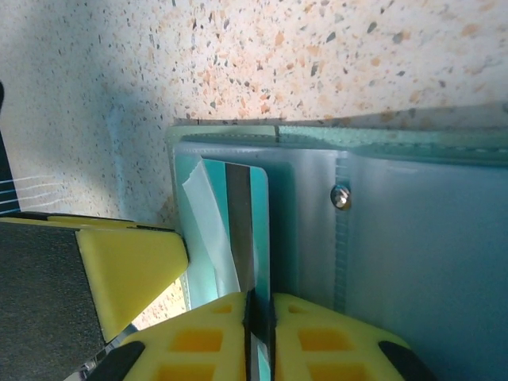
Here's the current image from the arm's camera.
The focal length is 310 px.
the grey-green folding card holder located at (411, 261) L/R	right
